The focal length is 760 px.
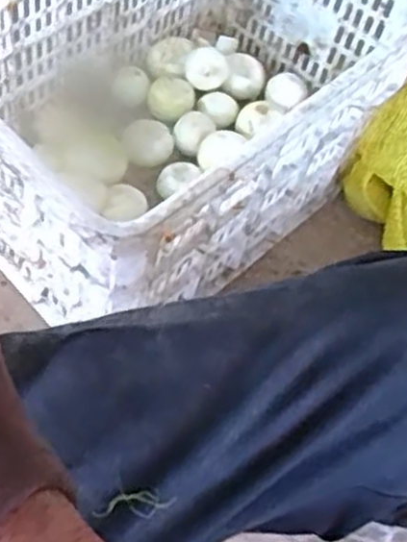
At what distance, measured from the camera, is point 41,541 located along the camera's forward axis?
0.713 ft

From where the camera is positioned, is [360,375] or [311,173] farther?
[311,173]

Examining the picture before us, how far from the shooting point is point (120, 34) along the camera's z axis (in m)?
1.02

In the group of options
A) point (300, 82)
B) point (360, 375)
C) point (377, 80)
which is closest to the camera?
point (360, 375)

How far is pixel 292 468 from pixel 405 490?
87mm

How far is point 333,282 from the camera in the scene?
0.39 m

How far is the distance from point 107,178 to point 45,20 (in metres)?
0.21

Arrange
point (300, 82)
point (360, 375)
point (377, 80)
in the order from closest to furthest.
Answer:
point (360, 375)
point (377, 80)
point (300, 82)

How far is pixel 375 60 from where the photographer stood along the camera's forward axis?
2.566 ft

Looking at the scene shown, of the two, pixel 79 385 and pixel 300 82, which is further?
pixel 300 82

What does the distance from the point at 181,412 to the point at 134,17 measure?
0.76 metres

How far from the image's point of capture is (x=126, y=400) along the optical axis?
37.8cm

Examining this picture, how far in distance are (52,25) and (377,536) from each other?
26.29 inches

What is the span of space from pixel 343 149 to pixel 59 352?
62.8 centimetres

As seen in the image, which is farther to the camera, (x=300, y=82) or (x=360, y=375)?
(x=300, y=82)

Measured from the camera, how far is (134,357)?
38.1cm

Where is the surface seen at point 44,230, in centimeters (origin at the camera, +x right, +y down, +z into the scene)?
(-15.8, -4.0, 75.3)

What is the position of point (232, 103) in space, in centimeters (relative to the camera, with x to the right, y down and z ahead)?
(4.1, -23.0, 104.1)

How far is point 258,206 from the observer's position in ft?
2.78

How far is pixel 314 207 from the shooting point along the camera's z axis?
1010 millimetres

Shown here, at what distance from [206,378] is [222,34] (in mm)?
839

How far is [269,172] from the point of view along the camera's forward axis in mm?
799

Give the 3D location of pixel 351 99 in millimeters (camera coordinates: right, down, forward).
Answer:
(159, -185, 828)
